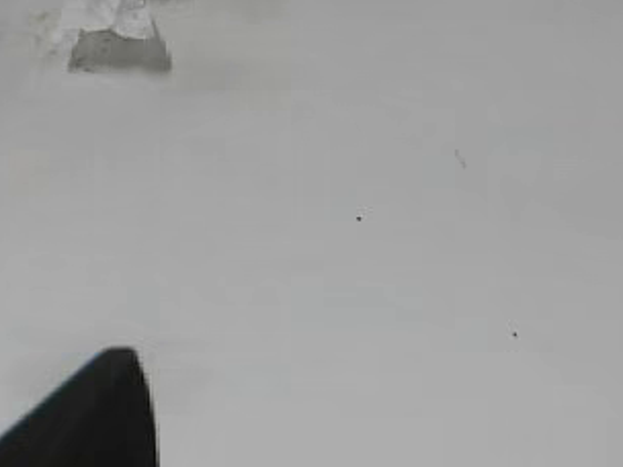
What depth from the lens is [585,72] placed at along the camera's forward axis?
454 millimetres

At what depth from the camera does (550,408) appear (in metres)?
0.355

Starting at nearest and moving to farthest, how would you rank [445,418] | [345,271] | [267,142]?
[445,418], [345,271], [267,142]

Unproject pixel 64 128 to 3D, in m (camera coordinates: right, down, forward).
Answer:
(-0.105, -0.045, 0.446)

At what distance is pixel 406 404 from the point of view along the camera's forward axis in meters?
0.360

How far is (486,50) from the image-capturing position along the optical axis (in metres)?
0.466

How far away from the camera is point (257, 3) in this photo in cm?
49.1

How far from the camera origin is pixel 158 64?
1.533ft

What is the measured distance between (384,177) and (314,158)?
0.031m

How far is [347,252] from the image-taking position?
400 mm

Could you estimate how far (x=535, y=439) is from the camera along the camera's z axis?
0.349m

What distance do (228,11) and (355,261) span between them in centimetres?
15.8

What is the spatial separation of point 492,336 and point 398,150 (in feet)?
0.325

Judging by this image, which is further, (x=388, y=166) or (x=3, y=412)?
(x=388, y=166)

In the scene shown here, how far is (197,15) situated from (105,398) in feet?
1.312

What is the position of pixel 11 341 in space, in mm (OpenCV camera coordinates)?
(-108, 39, 384)

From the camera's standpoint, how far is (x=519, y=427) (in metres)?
0.352

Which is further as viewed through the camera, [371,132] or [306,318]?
[371,132]

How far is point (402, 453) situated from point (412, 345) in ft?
0.142

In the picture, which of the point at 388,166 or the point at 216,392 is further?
the point at 388,166

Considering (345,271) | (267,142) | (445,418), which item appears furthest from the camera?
(267,142)

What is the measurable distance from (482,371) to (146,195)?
0.512 feet

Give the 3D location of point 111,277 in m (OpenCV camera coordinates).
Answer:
(-0.076, 0.017, 0.399)
